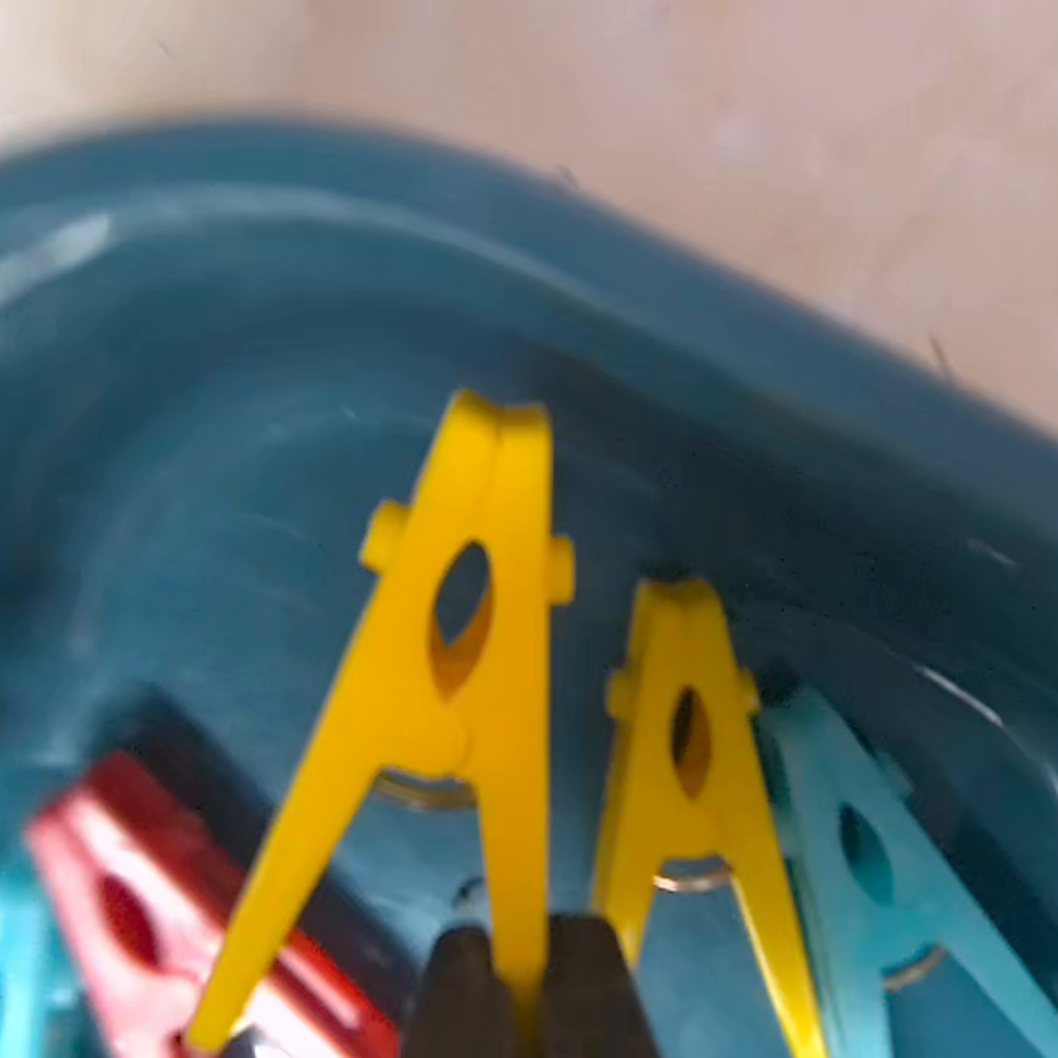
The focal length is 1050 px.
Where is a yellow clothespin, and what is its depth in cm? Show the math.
Location: (685, 798)
Edges: (597, 864), (775, 828)
Size in pixels = sqrt((775 - 597)**2 + (864 - 828)**2) = 182 px
Actual size ~ 2.1 cm
Distance = focal length * actual size / size in pixels = 1050 * 2.1 / 182 = 12.1 cm
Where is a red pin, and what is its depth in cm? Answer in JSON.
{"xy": [136, 876], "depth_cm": 11.9}
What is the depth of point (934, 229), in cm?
13.3
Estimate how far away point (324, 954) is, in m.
0.13
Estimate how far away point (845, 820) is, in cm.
12.5
